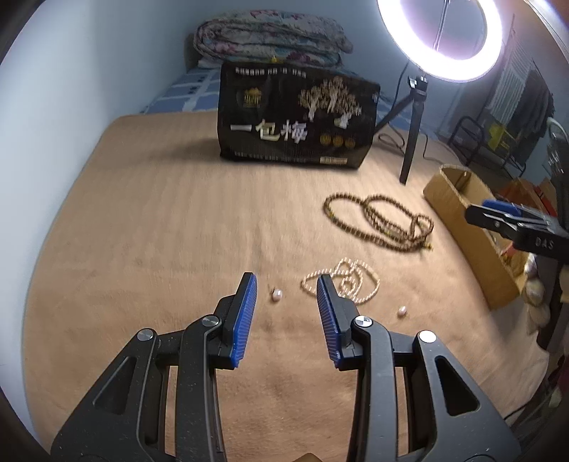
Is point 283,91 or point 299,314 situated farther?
point 283,91

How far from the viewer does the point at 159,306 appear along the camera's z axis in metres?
0.173

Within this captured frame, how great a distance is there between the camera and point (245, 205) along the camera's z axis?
0.268 metres

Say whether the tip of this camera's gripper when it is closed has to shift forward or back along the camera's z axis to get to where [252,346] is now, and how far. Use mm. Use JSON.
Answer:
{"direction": "forward", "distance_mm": 38}

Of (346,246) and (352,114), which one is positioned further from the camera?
(352,114)

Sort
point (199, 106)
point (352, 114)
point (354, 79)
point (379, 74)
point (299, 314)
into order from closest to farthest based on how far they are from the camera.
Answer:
point (299, 314), point (354, 79), point (352, 114), point (199, 106), point (379, 74)

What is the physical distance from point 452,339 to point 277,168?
344 millimetres

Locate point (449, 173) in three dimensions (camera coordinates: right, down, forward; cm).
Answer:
(31.7, -9.8, 32.8)

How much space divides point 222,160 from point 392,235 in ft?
0.883

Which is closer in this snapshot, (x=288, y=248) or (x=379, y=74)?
(x=288, y=248)

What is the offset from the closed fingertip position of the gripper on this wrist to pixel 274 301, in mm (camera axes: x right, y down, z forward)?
(-10, 38, 68)

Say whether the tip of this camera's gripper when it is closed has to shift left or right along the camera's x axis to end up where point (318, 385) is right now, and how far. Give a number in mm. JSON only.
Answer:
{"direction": "right", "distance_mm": 30}

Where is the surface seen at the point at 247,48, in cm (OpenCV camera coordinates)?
(-16.9, -79.5, 74.5)

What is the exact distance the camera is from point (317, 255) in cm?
23.8

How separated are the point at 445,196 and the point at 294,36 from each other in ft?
3.104

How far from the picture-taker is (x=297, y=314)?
193mm

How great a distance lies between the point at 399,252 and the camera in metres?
0.256

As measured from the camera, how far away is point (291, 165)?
334 mm

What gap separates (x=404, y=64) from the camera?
1.213 meters

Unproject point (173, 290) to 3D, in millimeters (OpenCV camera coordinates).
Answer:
(-108, 64, 186)

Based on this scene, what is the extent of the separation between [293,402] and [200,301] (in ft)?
0.410

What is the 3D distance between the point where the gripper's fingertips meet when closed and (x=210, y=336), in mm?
68

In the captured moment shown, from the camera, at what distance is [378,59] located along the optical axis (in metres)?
1.207

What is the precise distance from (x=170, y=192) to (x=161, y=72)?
0.614 metres

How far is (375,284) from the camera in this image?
0.223 metres

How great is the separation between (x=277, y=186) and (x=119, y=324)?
259 mm

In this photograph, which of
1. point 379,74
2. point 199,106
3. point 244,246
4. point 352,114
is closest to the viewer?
point 244,246
